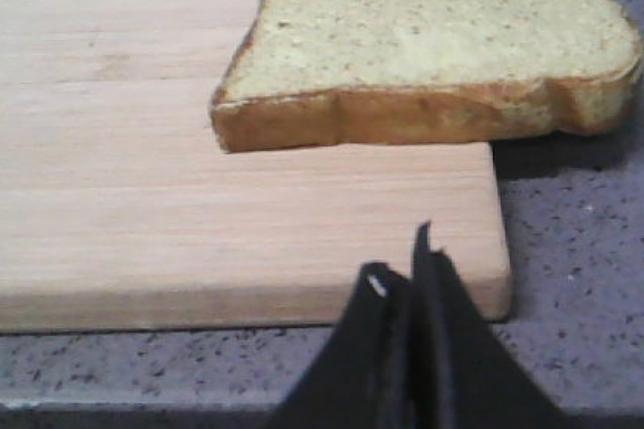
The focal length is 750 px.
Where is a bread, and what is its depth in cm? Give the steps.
Location: (429, 52)
Edge pixels: (231, 63), (643, 46)
Span in the image = √((643 - 231)² + (63 - 46)²) = 412 px
Actual span ≈ 14.1 cm
Depth = focal length × actual span / span in the image = 750 × 14.1 / 412 = 25.7 cm
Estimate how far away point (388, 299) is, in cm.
9.8
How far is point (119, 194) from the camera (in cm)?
22.6
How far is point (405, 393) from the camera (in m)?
0.092
